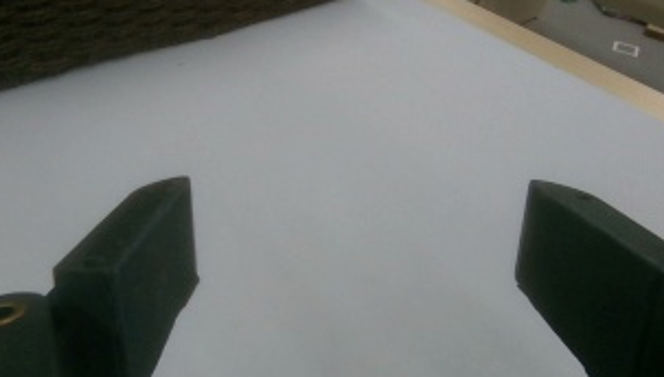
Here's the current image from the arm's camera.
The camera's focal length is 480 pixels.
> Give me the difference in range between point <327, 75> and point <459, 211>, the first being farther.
0.089 m.
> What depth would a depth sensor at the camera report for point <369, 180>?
0.298 m.
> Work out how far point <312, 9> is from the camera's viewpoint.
0.462 m.
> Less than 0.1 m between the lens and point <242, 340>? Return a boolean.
False
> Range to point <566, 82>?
0.417 m.
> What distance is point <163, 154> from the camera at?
0.292 m.
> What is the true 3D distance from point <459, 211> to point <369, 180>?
0.057 m.
